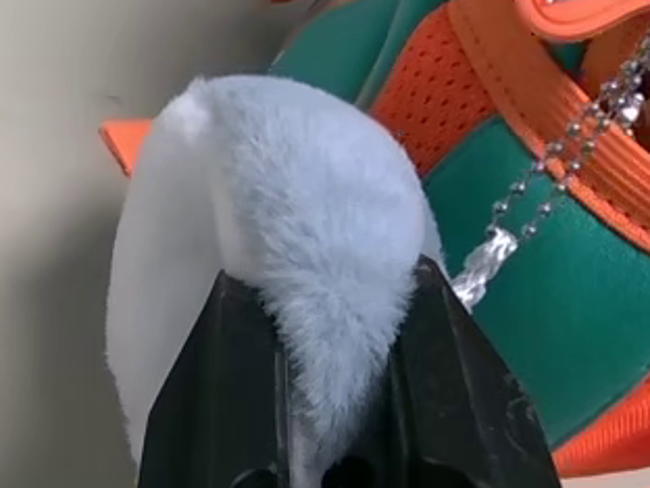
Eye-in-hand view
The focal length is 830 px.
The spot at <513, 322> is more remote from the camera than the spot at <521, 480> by 7.7 cm.
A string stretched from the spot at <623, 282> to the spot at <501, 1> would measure 5.7 cm.
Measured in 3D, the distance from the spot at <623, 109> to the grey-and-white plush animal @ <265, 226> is 7.7 cm.
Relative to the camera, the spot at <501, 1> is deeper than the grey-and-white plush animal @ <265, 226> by 5.1 cm.
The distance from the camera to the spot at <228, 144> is 11.4 cm.
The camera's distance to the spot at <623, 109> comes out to 14.8 cm.
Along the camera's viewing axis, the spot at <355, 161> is 11.6 cm out.
